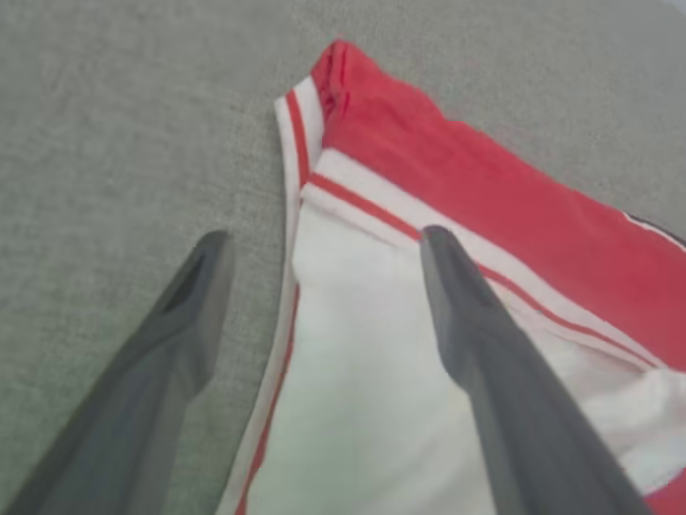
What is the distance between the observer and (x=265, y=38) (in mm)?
178

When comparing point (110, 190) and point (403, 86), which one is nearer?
point (110, 190)

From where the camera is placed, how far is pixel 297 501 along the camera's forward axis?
135 mm

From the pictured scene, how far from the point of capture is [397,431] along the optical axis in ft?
0.486

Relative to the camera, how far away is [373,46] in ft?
0.653

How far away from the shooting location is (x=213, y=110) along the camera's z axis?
159mm

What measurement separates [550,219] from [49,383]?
178mm

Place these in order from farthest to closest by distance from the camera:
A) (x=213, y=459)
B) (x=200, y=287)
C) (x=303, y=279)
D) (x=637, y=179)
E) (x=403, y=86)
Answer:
(x=637, y=179) → (x=403, y=86) → (x=303, y=279) → (x=213, y=459) → (x=200, y=287)

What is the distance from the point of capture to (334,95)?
0.171m

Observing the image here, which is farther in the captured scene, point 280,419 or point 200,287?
point 280,419

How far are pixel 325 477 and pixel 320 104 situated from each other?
120mm

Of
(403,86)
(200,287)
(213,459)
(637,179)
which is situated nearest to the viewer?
(200,287)

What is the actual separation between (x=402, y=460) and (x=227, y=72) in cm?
13.8

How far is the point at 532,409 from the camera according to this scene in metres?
0.068

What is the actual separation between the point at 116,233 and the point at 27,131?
39mm

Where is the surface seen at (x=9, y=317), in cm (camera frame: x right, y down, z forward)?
(-8.3, 1.5, 12.1)

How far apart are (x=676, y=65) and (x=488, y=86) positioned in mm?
190

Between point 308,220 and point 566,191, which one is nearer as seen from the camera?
point 308,220

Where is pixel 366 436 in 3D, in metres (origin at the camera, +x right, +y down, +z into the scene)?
(0.007, 0.051, 0.145)

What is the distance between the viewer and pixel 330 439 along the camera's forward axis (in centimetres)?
14.3

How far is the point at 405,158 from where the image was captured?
174 mm

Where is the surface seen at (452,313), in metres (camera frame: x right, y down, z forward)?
(0.019, 0.009, 0.084)

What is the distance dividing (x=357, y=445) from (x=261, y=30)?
14.9cm
